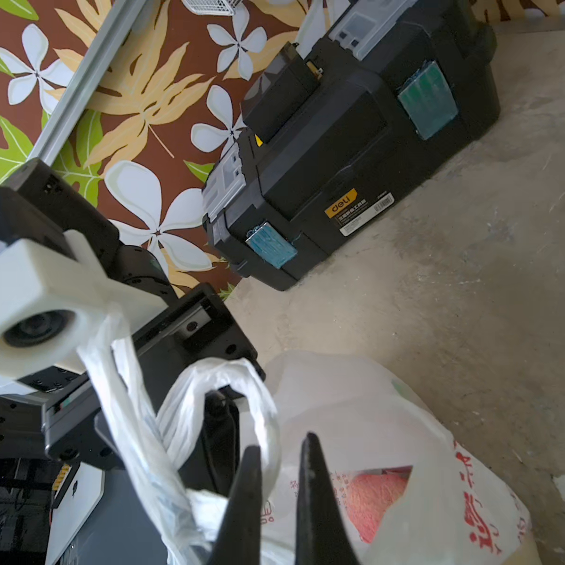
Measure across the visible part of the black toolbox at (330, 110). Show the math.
True size: about 24.5 cm
Endpoints: (283, 50), (400, 198)
Size in the image = sqrt((400 - 283)^2 + (198 - 50)^2) = 189 px
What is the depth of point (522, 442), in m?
0.273
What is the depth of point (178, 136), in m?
0.564
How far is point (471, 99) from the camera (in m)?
0.375
